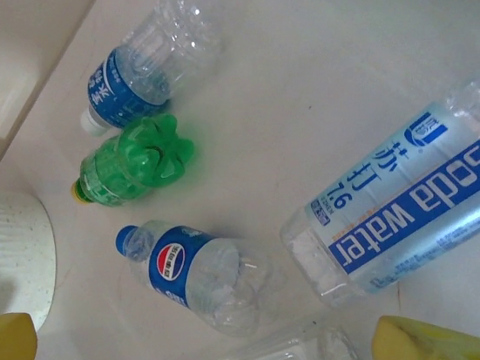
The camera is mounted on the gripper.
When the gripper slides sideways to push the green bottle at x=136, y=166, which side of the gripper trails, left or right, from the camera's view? right
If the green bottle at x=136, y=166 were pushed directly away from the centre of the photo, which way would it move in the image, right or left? left
